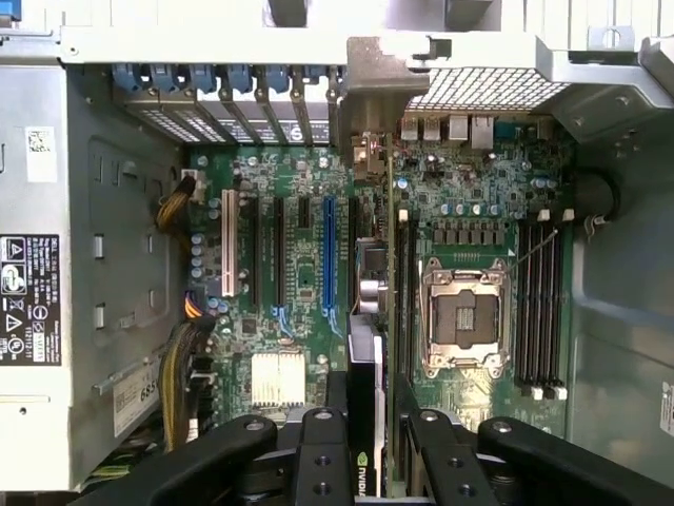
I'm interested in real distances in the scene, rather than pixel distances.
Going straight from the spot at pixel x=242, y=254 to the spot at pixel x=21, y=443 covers 18.5 cm.
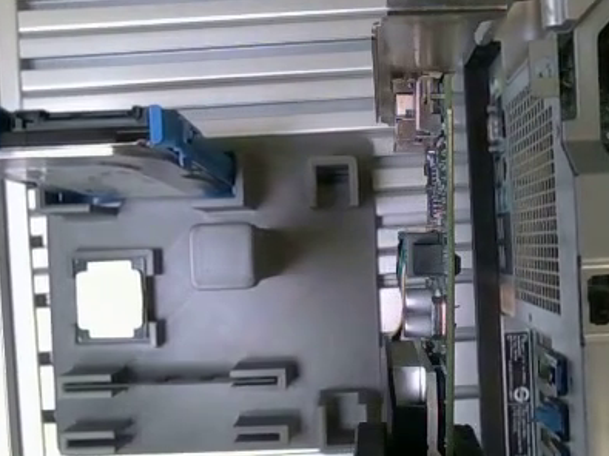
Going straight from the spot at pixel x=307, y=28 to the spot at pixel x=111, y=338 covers 24.0 cm.
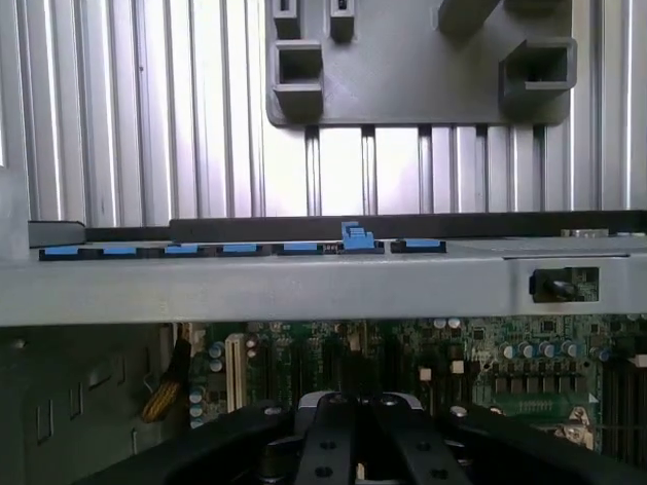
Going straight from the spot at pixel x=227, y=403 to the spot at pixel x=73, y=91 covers 23.7 cm.
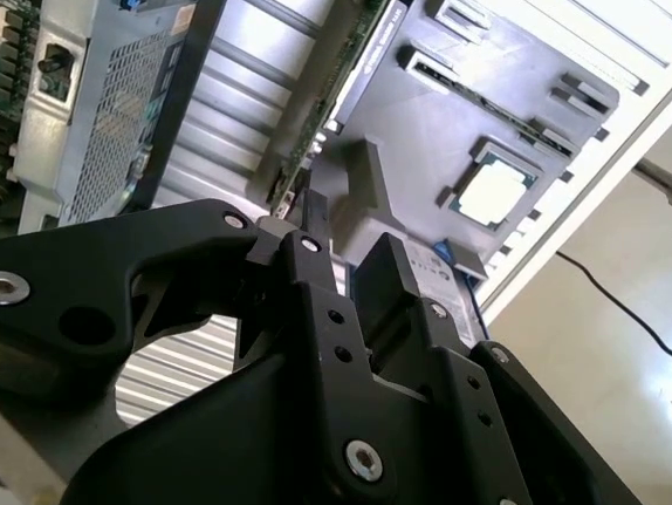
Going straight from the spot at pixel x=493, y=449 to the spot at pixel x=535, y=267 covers 38.2 cm.
